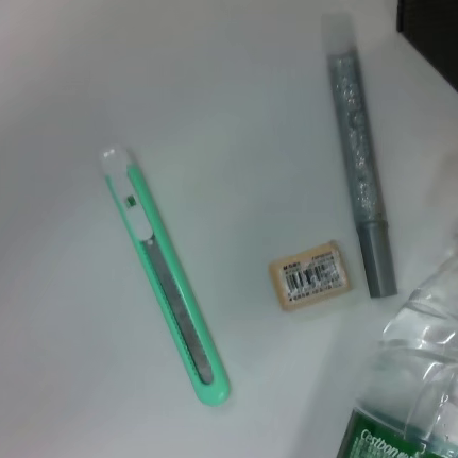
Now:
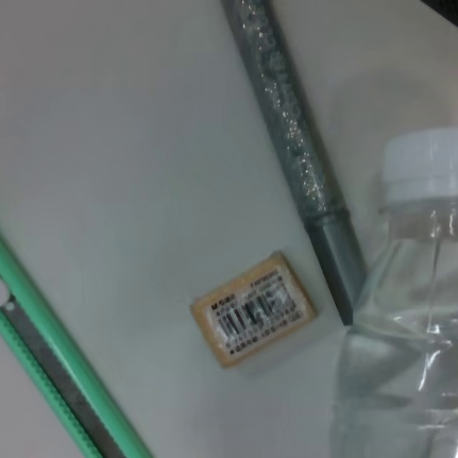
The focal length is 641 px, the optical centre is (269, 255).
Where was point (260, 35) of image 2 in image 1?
[351, 100]
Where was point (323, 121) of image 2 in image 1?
[382, 162]
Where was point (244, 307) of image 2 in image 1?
[305, 272]
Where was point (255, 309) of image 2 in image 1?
[312, 275]
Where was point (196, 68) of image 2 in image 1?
[304, 112]
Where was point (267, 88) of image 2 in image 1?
[350, 134]
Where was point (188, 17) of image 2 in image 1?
[306, 78]
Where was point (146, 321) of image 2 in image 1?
[236, 270]
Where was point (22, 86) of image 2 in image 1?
[188, 101]
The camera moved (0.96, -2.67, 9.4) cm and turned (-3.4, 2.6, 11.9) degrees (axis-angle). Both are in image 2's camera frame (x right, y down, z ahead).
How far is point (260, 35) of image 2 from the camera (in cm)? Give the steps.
Same point in image 1: (351, 100)
Lens distortion: small
Without the rotation = (351, 100) rotated by (3.4, -2.6, -11.9) degrees = (285, 49)
Parallax in x = 285 - 260 = 25 px
Pixels from centre = 285 - 269 = 16 px
Depth = (focal length · move right - pixels from centre · move ahead) / parallax = (641 · 0.96 - 16 · 9.4) / 25 = (615.36 - 150.4) / 25 = 464.96 / 25 = 18.6 cm
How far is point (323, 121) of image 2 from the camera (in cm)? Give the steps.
Same point in image 1: (382, 162)
Lens distortion: small
Without the rotation = (382, 162) rotated by (3.4, -2.6, -11.9) degrees = (328, 105)
Parallax in y = 105 - 121 = -16 px
Pixels from centre = 105 - 255 = -150 px
Depth = (focal length · move down - pixels from centre · move ahead) / parallax = (641 · (-2.67) - (-150) · 9.4) / (-16) = (-1711.47 - (-1410)) / (-16) = -301.47 / (-16) = 18.8 cm
